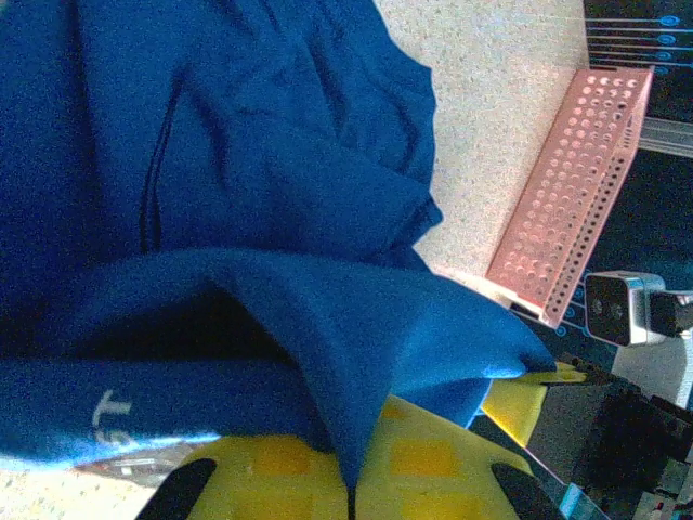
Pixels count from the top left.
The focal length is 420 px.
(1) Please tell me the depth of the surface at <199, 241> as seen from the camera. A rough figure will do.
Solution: 7 inches.
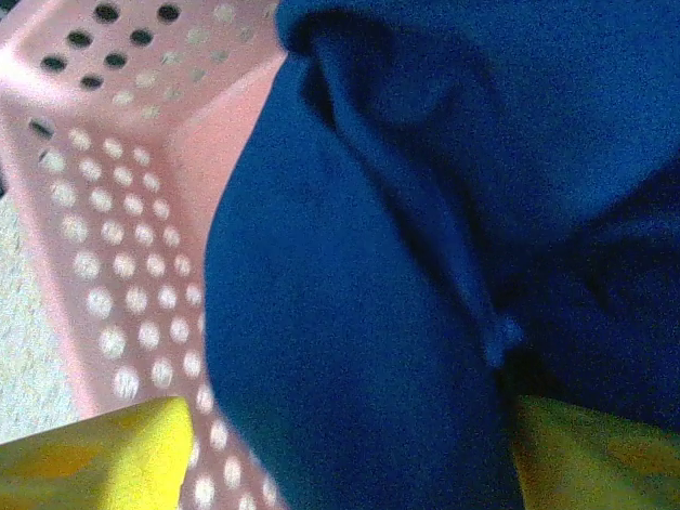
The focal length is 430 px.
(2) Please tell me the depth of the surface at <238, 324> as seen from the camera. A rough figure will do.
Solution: 4 inches.
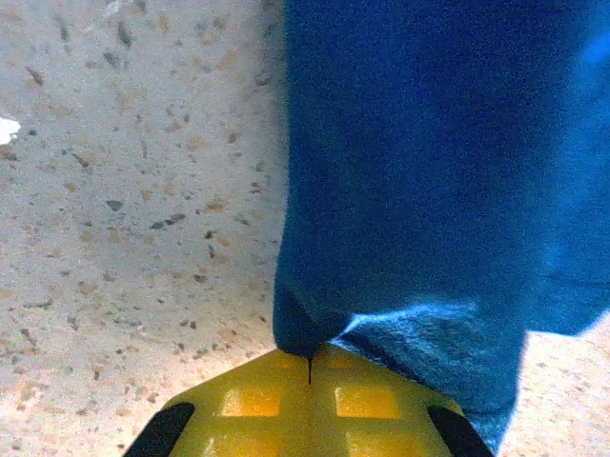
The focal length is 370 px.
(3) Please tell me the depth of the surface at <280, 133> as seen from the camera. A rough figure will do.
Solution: 3 inches.
